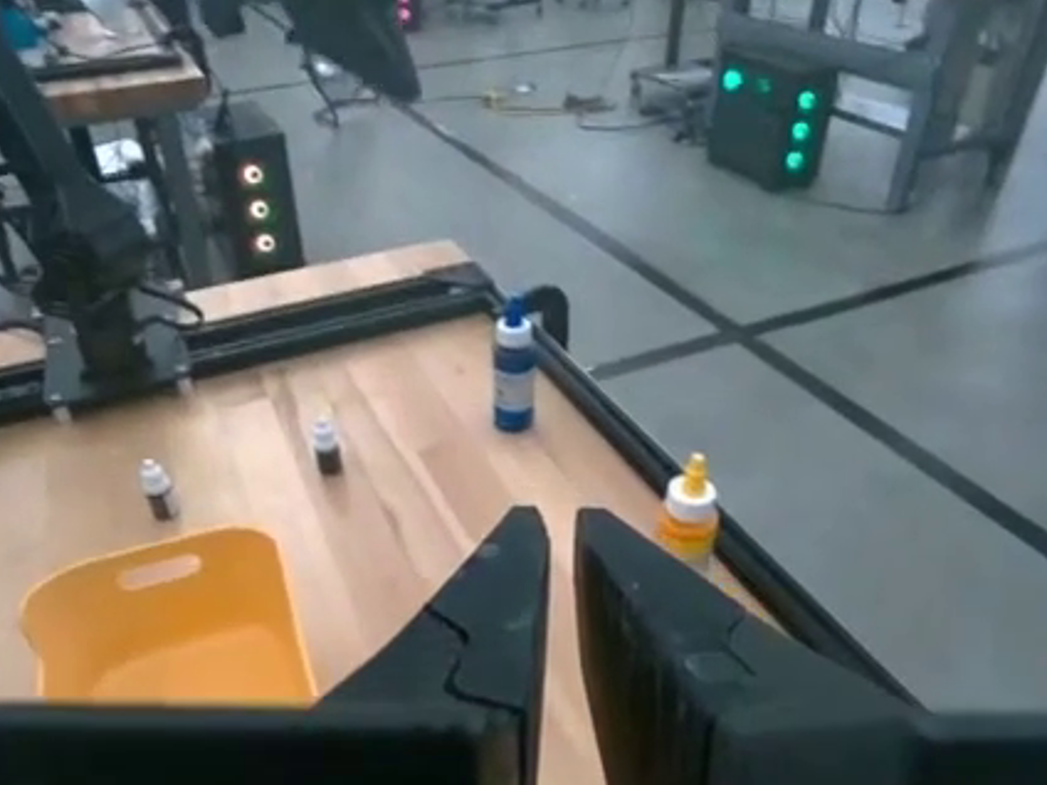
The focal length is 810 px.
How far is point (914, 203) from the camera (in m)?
3.25
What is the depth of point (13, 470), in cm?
65.7
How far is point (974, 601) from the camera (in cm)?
154.5
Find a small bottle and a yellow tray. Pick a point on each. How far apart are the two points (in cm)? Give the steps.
Small bottle: pixel (512, 341), depth: about 63.7 cm
Yellow tray: pixel (161, 625), depth: about 48.7 cm
Gap across the image: about 28.9 cm
Depth gap = 63.7 - 48.7 = 15.0 cm
Straight-line distance = sqrt(gap across the image^2 + depth gap^2) = sqrt(28.9^2 + 15.0^2) = 32.6 cm
